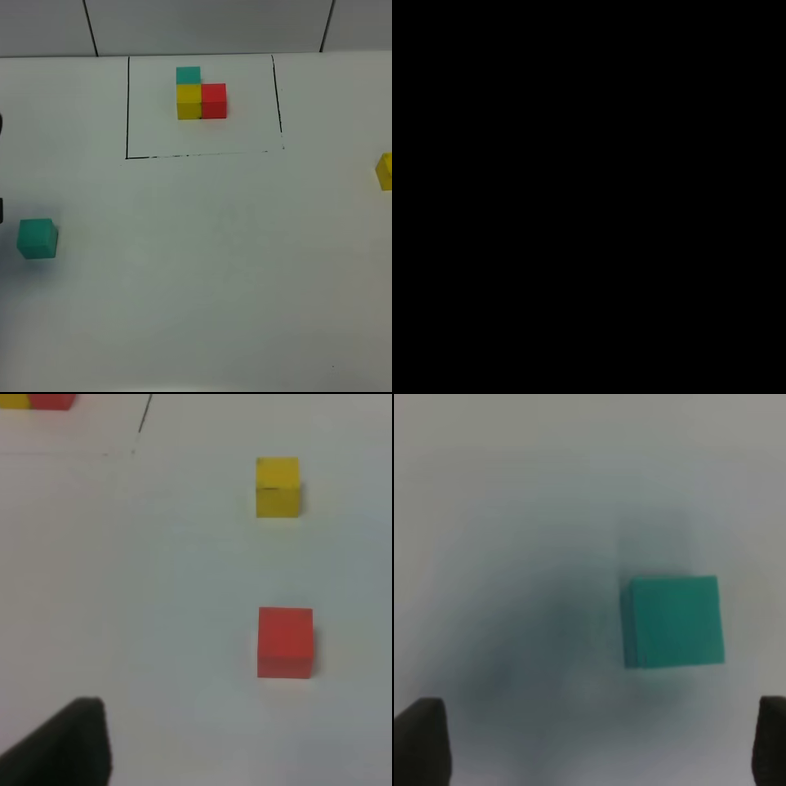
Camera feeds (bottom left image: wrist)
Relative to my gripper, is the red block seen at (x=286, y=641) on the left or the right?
Right, that's it.
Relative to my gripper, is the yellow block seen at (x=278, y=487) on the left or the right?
Right, that's it.
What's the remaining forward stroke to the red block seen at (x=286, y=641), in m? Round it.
That'd be 0.22 m.
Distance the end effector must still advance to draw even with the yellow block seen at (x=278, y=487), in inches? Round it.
14 in from the fingertips.
